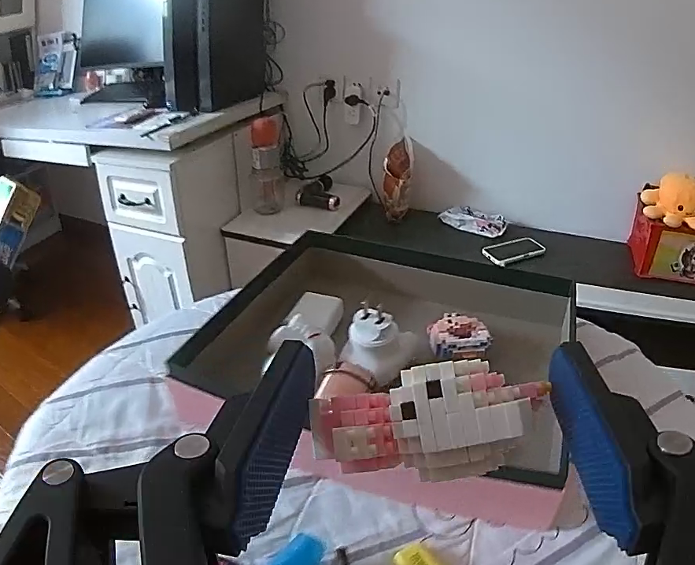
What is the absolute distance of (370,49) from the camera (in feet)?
4.149

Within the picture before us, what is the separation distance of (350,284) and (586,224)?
103.6 centimetres

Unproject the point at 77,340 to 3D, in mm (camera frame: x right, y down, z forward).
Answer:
(-962, 223, 1526)

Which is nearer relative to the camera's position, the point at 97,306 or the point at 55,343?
the point at 55,343

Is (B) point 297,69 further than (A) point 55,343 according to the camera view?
No

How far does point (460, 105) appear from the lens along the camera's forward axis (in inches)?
49.16

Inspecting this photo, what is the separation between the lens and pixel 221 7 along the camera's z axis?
1.079m

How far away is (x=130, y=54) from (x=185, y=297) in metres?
0.853

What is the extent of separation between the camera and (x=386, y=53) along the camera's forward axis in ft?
4.118

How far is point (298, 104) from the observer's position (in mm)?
1419

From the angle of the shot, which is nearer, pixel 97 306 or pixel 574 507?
pixel 574 507

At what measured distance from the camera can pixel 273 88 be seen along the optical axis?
1.431 m

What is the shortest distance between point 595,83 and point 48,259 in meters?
2.304

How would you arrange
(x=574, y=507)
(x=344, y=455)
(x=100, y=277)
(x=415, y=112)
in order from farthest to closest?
(x=100, y=277), (x=415, y=112), (x=574, y=507), (x=344, y=455)

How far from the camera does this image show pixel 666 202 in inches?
39.22

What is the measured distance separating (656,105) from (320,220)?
96.6 centimetres

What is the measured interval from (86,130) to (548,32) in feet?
4.085

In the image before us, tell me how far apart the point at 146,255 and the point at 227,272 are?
0.239m

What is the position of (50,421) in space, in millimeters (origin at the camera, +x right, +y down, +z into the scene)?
(-252, 121, 340)

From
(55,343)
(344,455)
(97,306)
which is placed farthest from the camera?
(97,306)

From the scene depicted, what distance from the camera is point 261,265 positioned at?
1290 mm

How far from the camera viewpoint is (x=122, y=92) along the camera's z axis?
1.452m

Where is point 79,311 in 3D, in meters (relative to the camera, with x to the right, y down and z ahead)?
(-1.037, 0.136, 1.665)
